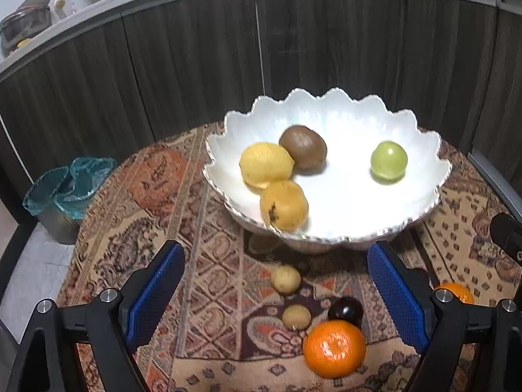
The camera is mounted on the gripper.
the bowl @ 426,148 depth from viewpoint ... 288mm
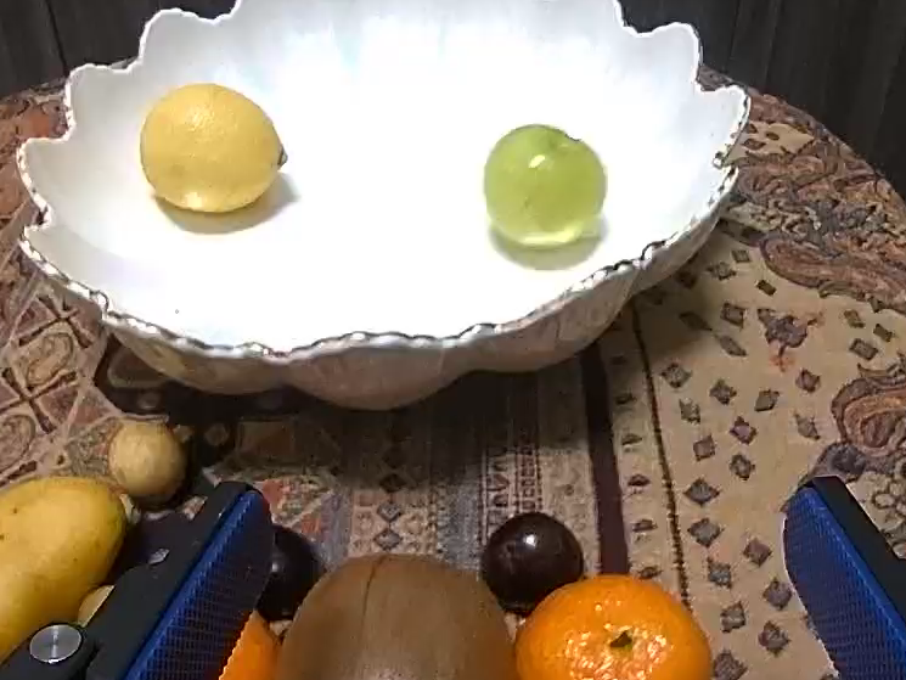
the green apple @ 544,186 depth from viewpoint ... 275mm
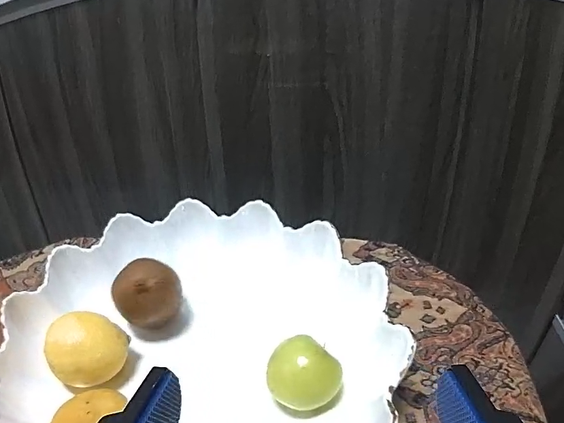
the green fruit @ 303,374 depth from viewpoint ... 242mm
